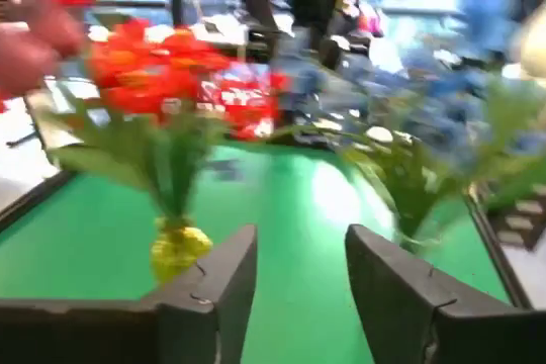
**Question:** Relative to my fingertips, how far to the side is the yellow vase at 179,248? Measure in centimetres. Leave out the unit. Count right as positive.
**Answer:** -9

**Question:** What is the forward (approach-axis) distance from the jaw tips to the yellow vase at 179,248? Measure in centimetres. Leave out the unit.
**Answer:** 18

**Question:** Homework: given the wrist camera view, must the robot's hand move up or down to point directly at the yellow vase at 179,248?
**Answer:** down

